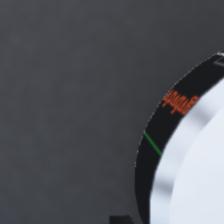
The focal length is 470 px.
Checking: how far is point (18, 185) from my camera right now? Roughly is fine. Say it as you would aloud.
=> one hundred fifty-one millimetres
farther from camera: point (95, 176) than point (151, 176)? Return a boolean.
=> true
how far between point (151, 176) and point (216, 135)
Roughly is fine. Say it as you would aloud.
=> twenty millimetres
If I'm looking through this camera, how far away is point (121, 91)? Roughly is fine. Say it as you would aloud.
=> one hundred forty-nine millimetres
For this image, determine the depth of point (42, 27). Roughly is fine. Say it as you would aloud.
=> one hundred forty-two millimetres
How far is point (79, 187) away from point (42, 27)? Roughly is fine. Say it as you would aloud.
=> fifty-two millimetres
